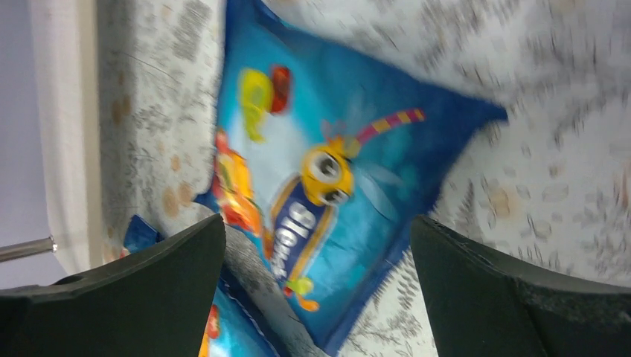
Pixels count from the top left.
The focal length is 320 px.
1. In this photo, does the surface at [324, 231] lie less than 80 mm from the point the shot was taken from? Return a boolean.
false
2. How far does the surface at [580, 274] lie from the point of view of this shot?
150 mm, roughly.
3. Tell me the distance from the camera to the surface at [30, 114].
The depth is 601 mm.
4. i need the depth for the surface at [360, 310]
Maybe 223 mm.
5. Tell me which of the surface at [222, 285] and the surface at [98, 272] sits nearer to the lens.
The surface at [98, 272], I think.
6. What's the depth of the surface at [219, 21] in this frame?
It's roughly 293 mm from the lens.
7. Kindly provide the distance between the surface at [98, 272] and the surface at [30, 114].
The distance is about 726 mm.
